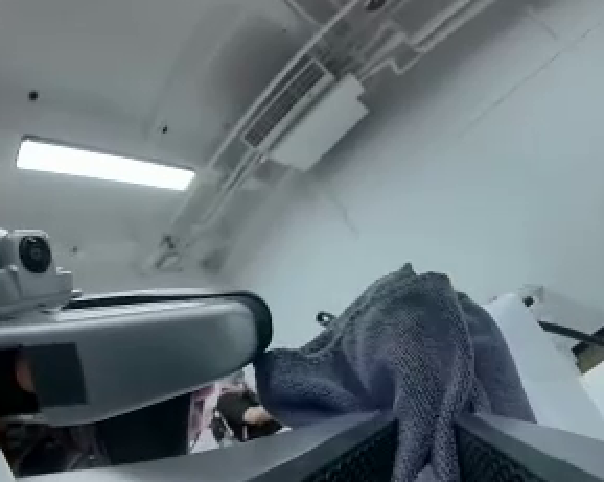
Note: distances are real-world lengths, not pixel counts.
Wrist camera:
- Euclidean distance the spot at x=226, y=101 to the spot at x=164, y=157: 0.7 meters
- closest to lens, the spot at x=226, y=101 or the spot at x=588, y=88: the spot at x=588, y=88
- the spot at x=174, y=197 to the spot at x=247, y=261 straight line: 1.1 meters
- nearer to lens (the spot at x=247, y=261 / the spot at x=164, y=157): the spot at x=164, y=157
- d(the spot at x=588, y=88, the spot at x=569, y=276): 1.6 meters
